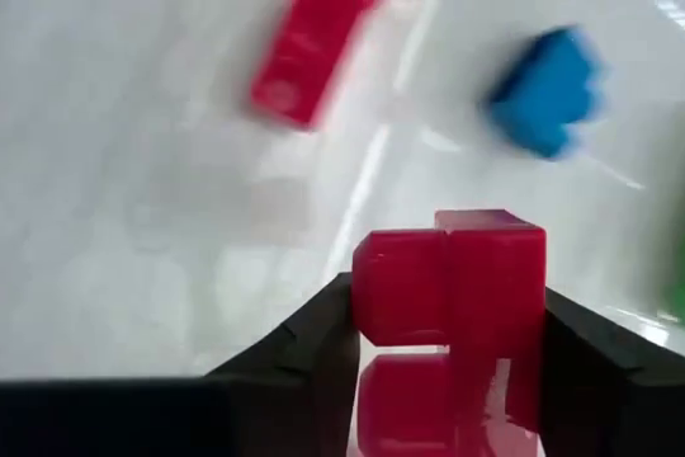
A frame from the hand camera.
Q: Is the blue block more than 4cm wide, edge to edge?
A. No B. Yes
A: B. Yes
